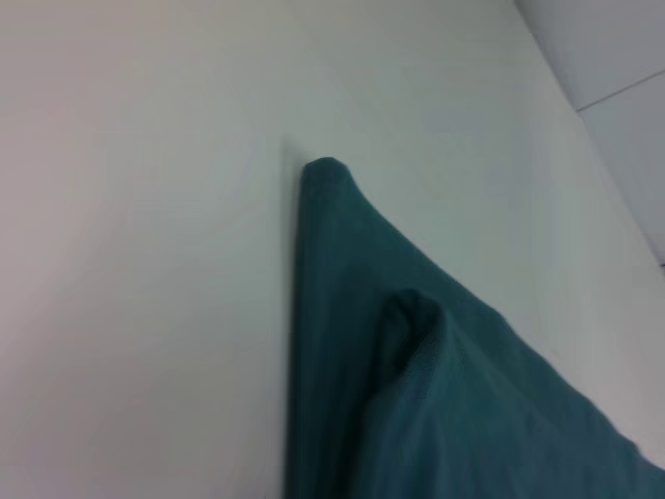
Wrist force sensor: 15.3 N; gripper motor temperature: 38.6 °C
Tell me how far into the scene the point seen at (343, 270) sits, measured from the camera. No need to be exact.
Roughly 10 inches

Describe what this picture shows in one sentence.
A dark teal piece of folded fabric lies on a plain, pale surface, with a lighter grey area with thin dark lines in the top right corner.

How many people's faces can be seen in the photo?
There are no faces in the photo.

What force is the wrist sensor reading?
15.3 N

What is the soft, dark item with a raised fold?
A piece of teal cloth

